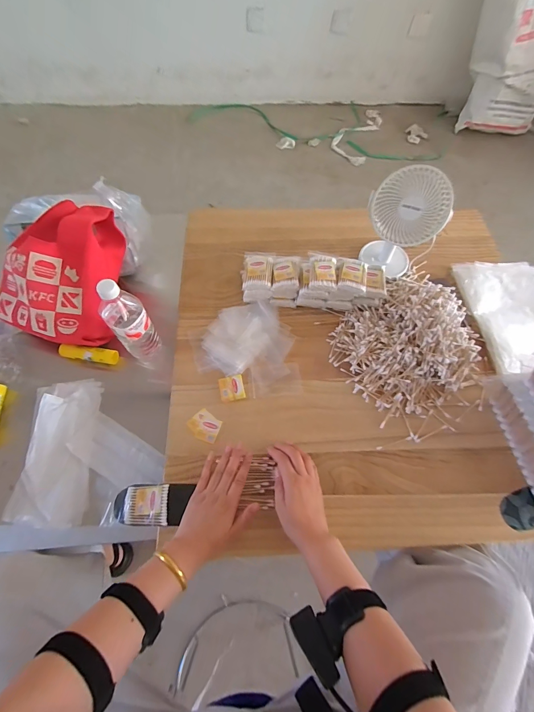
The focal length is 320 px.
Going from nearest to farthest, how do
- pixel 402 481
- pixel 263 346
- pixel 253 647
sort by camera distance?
1. pixel 402 481
2. pixel 263 346
3. pixel 253 647

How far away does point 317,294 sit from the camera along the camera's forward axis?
0.643m

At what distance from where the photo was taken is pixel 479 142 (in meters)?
1.863

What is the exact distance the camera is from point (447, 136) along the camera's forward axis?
1825 mm

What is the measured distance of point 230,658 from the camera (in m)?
0.809

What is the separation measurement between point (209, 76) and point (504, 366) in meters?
2.070

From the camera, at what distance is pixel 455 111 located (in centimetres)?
190.7

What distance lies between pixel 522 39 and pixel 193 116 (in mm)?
1665

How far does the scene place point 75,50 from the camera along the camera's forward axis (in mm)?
1613

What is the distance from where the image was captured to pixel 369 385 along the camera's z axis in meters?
0.606

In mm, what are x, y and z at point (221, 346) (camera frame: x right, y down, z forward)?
(-90, -19, 636)

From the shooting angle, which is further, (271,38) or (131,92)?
(131,92)

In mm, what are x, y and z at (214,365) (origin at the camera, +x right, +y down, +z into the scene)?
(-103, 20, 624)

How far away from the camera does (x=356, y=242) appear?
822 millimetres

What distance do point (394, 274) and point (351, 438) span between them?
39.7 centimetres

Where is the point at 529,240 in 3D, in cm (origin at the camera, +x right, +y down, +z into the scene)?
(136.2, -60.2, 165.4)

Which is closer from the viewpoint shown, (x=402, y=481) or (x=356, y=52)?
(x=402, y=481)

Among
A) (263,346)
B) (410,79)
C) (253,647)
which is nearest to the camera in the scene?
(263,346)

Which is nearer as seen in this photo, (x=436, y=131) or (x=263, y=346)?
(x=263, y=346)

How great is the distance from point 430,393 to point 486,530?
0.235 metres

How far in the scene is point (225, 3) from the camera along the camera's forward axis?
1.533 m

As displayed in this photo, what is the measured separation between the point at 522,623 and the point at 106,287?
0.724 m

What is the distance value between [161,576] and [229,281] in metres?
0.558
